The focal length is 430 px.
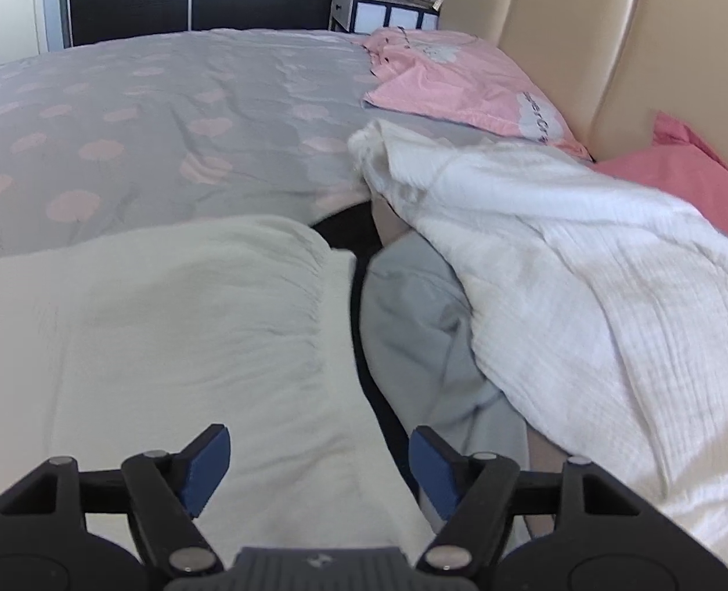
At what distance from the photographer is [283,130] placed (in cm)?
62.5

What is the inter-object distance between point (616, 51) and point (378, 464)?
0.886m

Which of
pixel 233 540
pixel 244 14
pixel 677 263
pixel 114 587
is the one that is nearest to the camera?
pixel 114 587

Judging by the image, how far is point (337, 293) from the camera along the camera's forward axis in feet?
1.071

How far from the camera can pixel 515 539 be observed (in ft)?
0.623

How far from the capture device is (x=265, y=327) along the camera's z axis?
0.978 ft

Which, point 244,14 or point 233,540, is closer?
point 233,540

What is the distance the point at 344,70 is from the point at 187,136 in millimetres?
509

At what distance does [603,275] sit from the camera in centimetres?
28.1

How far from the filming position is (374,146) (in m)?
0.386

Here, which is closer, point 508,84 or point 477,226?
point 477,226

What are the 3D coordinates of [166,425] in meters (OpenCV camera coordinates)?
(-0.133, 0.087, 0.263)

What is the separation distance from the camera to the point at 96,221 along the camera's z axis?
40.5 cm

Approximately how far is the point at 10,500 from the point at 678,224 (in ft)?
1.301

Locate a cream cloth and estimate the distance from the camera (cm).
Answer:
(108, 334), 30.3 cm

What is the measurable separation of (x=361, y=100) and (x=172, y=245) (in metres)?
0.573

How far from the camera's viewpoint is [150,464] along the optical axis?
80 millimetres

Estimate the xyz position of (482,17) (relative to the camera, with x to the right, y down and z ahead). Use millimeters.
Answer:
(375, -846, 1096)
